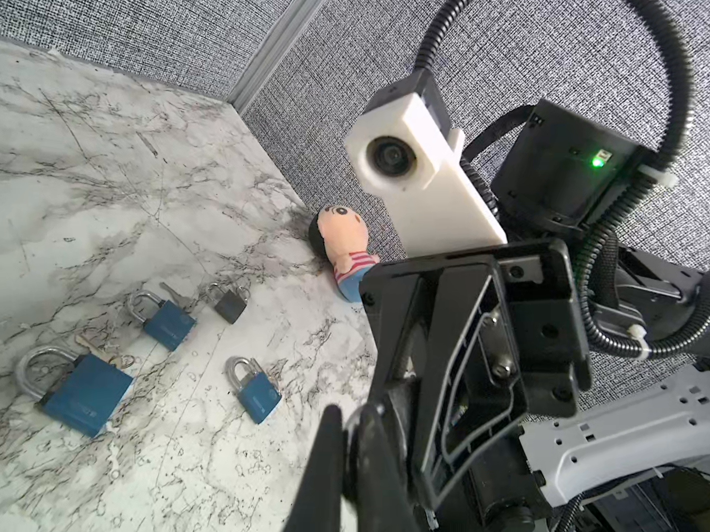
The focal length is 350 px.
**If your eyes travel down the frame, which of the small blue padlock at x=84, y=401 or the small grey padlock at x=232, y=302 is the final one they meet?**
The small blue padlock

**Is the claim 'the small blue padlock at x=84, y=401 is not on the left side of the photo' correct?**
No

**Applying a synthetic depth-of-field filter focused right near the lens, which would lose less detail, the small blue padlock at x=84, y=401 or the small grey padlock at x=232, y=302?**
The small blue padlock

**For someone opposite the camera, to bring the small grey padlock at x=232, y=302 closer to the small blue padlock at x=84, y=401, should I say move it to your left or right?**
Right

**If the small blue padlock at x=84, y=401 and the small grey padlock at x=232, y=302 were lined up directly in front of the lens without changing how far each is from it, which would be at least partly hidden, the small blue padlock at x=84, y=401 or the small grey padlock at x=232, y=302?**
The small grey padlock

